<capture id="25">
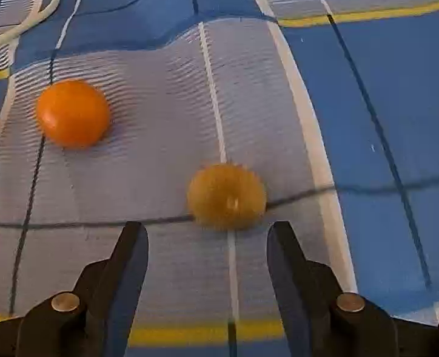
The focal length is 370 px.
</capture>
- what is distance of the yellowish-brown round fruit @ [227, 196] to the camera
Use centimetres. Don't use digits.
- thirteen centimetres
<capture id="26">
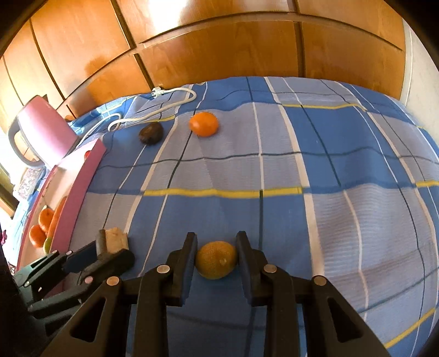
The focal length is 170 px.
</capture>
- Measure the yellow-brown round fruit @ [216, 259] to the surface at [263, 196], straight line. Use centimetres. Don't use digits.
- seven centimetres
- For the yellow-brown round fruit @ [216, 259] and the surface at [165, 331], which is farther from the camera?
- the yellow-brown round fruit @ [216, 259]
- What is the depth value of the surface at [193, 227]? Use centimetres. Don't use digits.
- fourteen centimetres
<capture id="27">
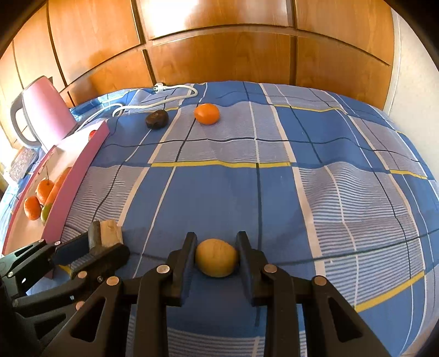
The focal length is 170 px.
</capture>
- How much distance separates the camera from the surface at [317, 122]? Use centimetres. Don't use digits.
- twenty-two centimetres
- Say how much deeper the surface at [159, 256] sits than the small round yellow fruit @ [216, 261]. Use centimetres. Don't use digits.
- two centimetres
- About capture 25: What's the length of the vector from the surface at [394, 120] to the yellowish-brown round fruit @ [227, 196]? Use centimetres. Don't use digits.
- nine centimetres
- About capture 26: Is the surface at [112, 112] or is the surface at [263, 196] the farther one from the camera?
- the surface at [112, 112]
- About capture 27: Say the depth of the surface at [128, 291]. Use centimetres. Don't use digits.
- six centimetres
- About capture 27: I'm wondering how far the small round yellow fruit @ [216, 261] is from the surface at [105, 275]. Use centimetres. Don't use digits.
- eight centimetres
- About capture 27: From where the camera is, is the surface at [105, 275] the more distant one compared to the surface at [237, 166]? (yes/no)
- no
